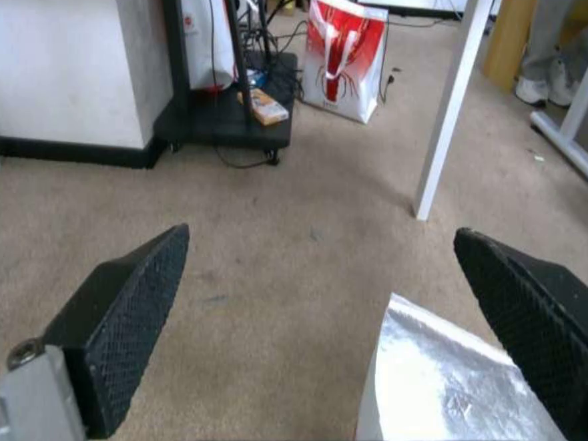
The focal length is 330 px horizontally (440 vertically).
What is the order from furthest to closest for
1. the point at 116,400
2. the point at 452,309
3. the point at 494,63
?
1. the point at 494,63
2. the point at 452,309
3. the point at 116,400

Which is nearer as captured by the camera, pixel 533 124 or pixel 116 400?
pixel 116 400

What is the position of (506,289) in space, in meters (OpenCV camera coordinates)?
(0.062, 0.015, 0.094)

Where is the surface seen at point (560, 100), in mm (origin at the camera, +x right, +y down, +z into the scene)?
(1261, -427, 1515)

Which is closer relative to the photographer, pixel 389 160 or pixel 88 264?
pixel 88 264

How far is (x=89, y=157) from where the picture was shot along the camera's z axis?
37.45 inches

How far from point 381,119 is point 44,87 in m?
1.121

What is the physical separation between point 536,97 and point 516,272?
1.838m

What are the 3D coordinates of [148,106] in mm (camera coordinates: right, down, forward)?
(-434, -255, 953)

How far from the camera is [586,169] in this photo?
3.540 ft

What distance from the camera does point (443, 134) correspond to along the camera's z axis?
2.476 ft

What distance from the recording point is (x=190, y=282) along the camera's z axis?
0.695 meters

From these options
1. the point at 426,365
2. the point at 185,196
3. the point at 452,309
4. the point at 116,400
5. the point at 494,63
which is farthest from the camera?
the point at 494,63

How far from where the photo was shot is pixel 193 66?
101.6 cm

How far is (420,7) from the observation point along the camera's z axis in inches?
101.29

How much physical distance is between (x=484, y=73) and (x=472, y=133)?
0.699 meters

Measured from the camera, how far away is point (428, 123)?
1311 millimetres

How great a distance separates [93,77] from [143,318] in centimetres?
95.8

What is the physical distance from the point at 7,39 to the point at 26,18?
0.078m

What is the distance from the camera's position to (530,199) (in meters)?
0.977

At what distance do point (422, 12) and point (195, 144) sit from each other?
2.311 metres

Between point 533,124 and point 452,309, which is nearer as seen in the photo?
point 452,309

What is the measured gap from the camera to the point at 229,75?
107.8 centimetres
